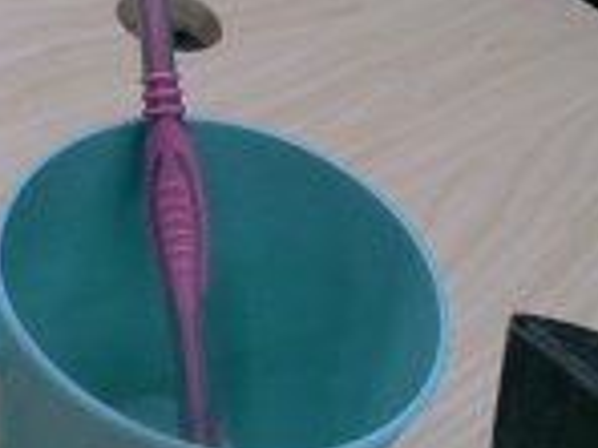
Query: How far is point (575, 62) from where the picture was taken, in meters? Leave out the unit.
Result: 0.494
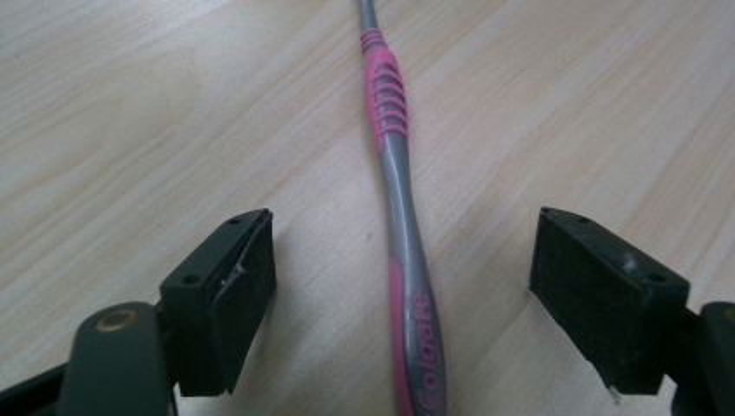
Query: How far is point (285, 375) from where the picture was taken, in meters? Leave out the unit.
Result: 0.098
